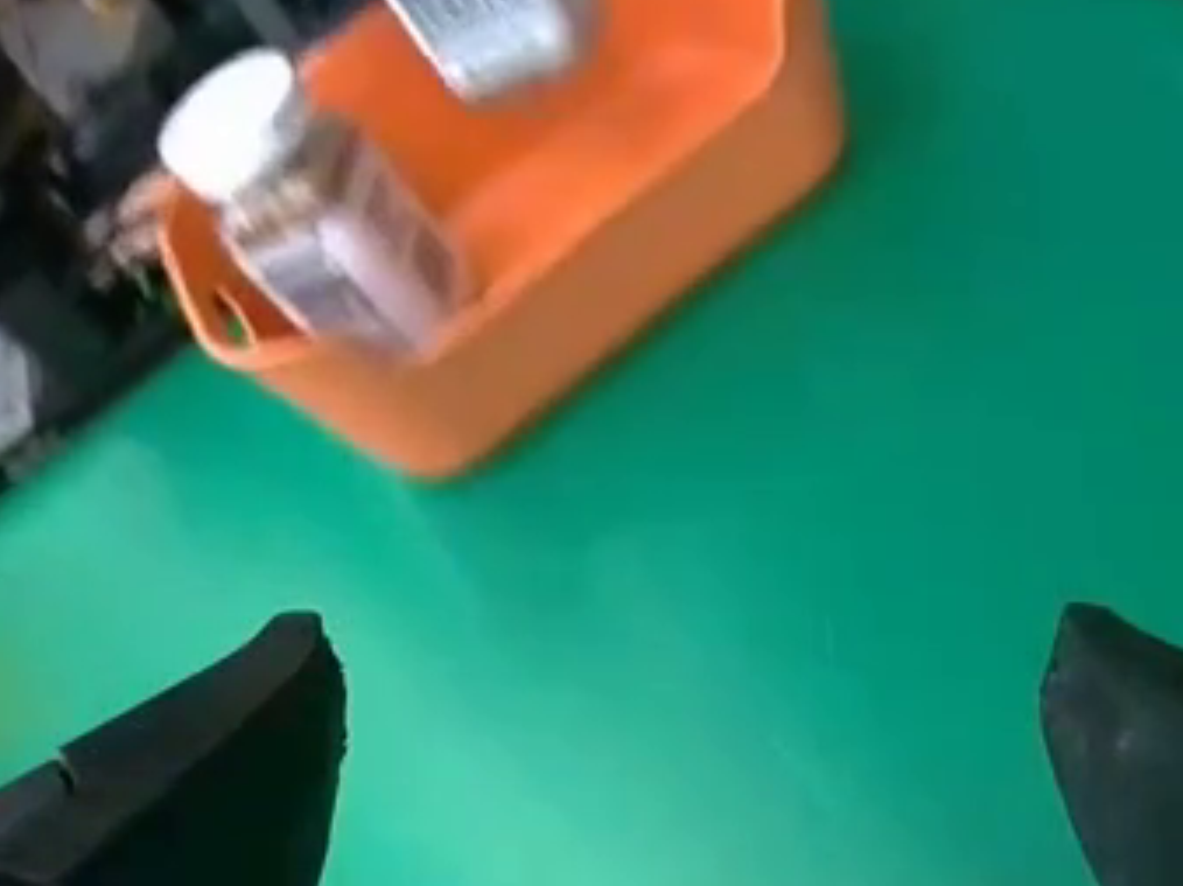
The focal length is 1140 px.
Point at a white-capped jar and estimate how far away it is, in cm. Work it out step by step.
Location: (334, 236)
Opposite edges: (248, 276), (376, 152)
Apparent size = √((376 − 248)² + (276 − 152)²) = 178 px
Actual size ≈ 5.2 cm
Depth = focal length × actual size ÷ apparent size = 1140 × 5.2 ÷ 178 = 33.3 cm
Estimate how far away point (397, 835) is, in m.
0.281
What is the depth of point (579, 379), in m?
0.342
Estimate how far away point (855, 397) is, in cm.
29.3
